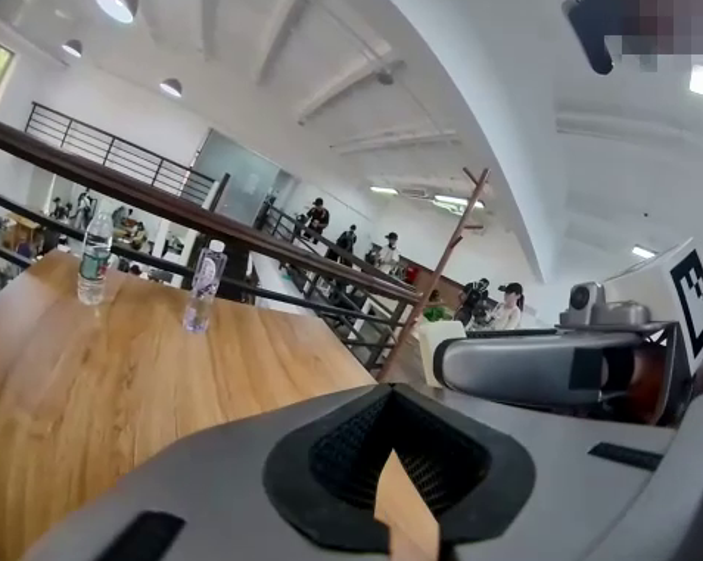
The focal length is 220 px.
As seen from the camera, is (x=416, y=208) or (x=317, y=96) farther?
(x=416, y=208)

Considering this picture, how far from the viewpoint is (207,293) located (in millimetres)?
493

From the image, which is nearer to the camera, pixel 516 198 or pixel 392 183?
pixel 516 198

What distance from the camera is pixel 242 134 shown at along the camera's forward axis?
4.390m

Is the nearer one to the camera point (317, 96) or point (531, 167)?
point (531, 167)

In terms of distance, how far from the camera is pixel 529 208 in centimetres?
171.0

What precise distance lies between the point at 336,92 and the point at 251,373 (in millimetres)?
4448

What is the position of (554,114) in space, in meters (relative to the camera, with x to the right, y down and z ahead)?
(2.015, -1.761, 1.363)

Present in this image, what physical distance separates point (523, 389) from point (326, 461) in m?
0.082

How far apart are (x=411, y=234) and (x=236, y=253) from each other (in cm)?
417.6

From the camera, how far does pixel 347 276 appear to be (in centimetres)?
109.0

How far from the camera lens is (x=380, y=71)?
174.9 centimetres

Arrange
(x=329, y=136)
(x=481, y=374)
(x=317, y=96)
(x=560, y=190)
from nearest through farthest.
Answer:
(x=481, y=374)
(x=560, y=190)
(x=317, y=96)
(x=329, y=136)

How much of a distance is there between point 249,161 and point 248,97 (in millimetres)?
1460

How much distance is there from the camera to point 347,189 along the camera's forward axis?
19.723 feet

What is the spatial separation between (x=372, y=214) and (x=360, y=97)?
3.038 metres

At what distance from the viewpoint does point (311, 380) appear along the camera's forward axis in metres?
0.556

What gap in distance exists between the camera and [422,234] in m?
5.355

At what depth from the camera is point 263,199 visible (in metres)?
5.438

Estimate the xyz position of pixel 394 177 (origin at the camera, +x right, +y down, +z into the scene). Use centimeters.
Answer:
(102.4, -263.5, 525.4)

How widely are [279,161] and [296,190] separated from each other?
2.833 feet

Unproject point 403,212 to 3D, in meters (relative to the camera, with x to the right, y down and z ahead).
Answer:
(1.337, -1.818, 5.644)

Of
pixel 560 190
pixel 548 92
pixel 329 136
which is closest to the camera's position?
pixel 548 92
